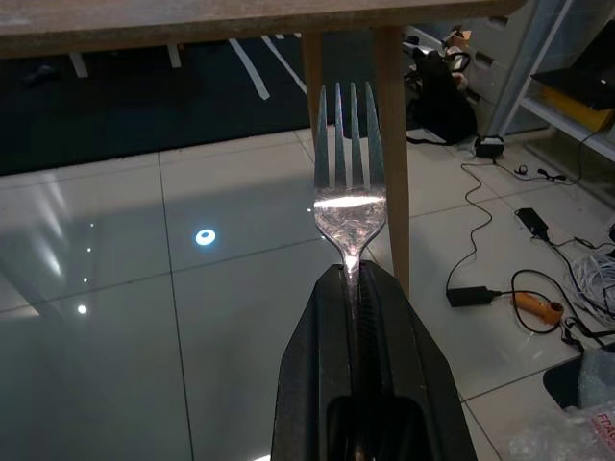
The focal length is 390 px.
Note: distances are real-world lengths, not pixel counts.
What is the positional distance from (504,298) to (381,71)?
0.745m

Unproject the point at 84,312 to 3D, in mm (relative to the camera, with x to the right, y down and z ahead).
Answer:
(-557, 220, 962)

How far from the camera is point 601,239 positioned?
124.1 cm

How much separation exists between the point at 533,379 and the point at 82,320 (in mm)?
1081

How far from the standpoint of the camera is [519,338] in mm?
971

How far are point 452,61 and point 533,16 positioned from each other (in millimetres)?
386

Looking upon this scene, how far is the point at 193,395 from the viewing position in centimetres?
83.6

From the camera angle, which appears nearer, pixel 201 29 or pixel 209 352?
pixel 201 29

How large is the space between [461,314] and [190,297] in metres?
0.707

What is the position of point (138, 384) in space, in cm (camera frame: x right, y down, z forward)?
(-37.0, 35.1, 84.6)

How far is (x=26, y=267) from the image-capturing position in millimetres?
1049

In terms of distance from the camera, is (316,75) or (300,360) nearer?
(300,360)

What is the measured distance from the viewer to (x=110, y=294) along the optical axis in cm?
100.4

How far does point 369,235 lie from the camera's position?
11.6 cm

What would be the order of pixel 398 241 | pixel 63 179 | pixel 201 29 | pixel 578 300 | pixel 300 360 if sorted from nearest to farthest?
pixel 300 360 < pixel 201 29 < pixel 398 241 < pixel 578 300 < pixel 63 179

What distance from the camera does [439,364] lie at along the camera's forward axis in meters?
0.074

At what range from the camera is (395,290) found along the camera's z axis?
0.288 ft

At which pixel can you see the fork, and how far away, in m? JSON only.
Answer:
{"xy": [350, 216], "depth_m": 0.120}
